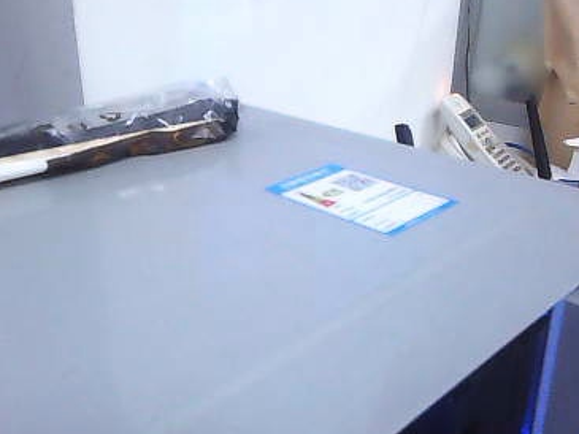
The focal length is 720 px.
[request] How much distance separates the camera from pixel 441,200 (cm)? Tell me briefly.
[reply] Pixel 441,200 appears at a camera distance of 29 cm.
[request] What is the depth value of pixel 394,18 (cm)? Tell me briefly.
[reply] Pixel 394,18 sits 85 cm from the camera.
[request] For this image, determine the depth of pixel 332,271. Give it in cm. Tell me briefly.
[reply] Pixel 332,271 is at a depth of 23 cm.
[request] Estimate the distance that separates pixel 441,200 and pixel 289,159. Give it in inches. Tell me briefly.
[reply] Going straight from pixel 441,200 to pixel 289,159 covers 3 in.
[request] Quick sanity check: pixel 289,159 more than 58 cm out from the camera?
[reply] no
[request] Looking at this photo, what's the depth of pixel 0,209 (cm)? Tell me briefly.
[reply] Pixel 0,209 has a depth from the camera of 27 cm.
